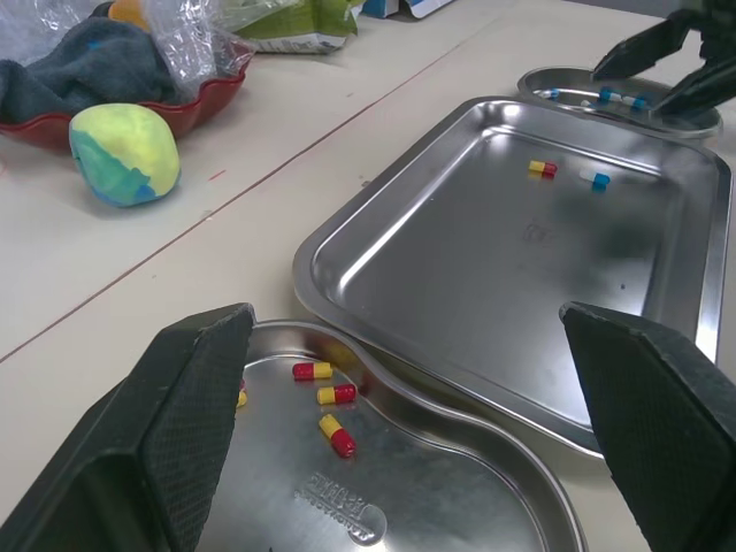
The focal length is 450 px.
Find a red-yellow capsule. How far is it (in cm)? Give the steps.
Position in the image: (340, 439)
Endpoints: (323, 417), (351, 454)
Size in pixels = sqrt((351 - 323)**2 + (454 - 417)**2) = 46 px
Real size ~ 2.0 cm
Depth = focal length * real size / size in pixels = 450 * 2.0 / 46 = 19.6 cm
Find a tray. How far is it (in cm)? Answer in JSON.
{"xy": [449, 267], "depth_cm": 27.9}
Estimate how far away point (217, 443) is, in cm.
7.9
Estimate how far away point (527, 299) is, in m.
0.260
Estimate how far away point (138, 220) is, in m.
0.306
